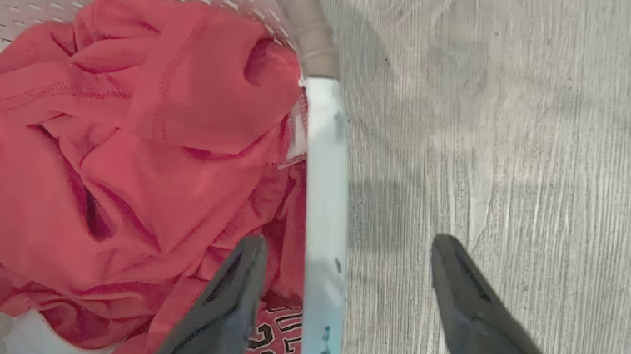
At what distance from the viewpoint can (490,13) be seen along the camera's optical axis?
9.72 inches

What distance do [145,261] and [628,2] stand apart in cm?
30.6

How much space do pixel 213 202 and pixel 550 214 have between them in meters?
0.204

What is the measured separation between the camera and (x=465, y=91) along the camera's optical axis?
254 millimetres

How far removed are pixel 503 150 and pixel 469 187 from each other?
0.102 feet

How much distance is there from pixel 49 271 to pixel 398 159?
19.9 centimetres

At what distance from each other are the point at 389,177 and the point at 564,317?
144 millimetres

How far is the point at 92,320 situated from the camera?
0.224m

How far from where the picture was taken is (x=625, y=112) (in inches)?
9.31

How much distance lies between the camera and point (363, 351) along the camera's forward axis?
28.2 cm

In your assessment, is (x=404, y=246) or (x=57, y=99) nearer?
(x=57, y=99)

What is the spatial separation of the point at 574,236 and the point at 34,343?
0.311 meters

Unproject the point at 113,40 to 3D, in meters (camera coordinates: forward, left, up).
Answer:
(0.193, 0.092, 0.063)

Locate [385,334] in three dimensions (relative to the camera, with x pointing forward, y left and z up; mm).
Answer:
(277, -48, -107)

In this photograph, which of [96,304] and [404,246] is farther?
[404,246]

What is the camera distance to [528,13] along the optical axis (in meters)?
0.243

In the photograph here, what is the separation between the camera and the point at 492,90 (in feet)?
0.822

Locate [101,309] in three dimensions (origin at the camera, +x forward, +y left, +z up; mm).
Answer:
(216, 109, -68)

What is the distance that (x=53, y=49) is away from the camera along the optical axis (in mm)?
218

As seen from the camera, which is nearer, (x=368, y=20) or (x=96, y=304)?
(x=96, y=304)

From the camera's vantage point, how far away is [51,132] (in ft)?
0.659
